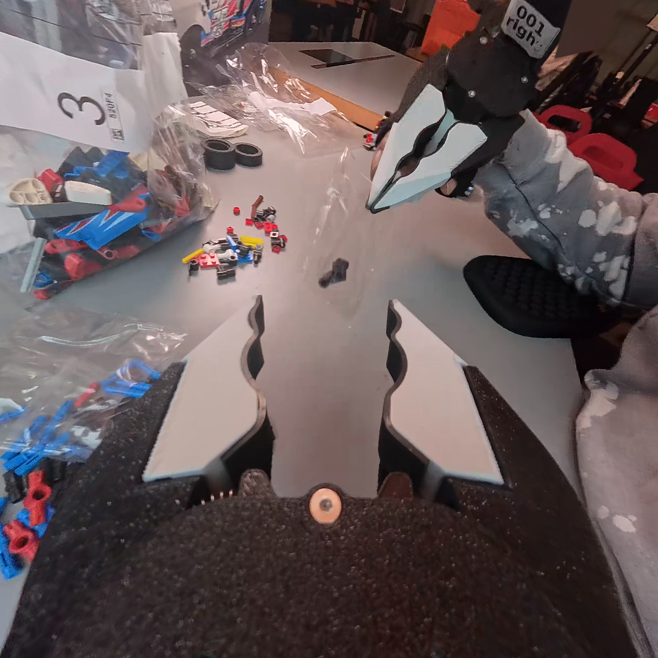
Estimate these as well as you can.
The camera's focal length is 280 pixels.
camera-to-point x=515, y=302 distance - 31 cm
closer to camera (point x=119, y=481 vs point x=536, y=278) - Point x=119, y=481
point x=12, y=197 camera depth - 17 cm
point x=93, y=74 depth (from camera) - 14 cm
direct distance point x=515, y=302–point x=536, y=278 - 8 cm
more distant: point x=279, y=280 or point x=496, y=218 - Point x=496, y=218
